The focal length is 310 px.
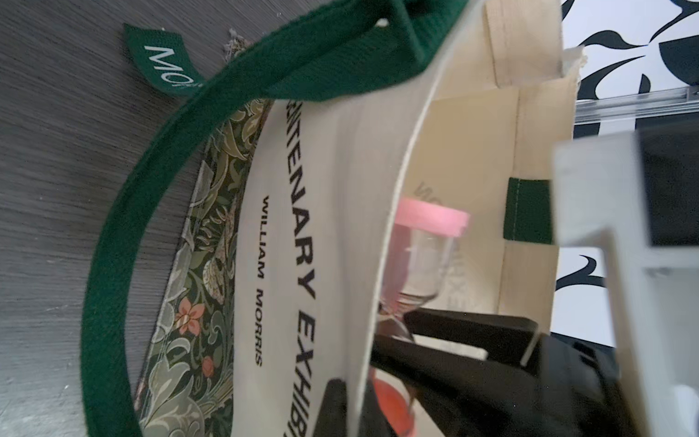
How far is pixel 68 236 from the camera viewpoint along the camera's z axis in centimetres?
17.8

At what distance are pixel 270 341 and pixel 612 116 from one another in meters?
0.867

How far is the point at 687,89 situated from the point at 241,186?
2.804 ft

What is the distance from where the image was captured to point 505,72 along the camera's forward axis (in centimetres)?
17.8

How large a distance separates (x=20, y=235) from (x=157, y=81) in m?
0.115

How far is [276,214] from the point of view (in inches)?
5.09

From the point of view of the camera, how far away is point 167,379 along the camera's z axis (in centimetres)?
22.0

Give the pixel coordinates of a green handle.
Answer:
(123, 292)

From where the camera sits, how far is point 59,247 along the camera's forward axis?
0.574 feet

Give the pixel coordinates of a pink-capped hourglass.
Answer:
[431, 218]

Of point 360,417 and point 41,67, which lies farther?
point 41,67

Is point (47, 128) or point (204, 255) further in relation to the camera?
point (204, 255)

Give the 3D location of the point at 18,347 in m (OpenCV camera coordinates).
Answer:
(-0.183, 0.067, 0.163)

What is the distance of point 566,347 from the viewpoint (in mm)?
114

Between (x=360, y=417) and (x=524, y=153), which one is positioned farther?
(x=524, y=153)

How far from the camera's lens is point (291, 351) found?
112mm

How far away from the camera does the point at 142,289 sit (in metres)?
0.209

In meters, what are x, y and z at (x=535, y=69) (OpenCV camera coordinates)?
(0.099, -0.074, 0.170)

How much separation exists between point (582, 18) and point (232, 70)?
2.337 feet
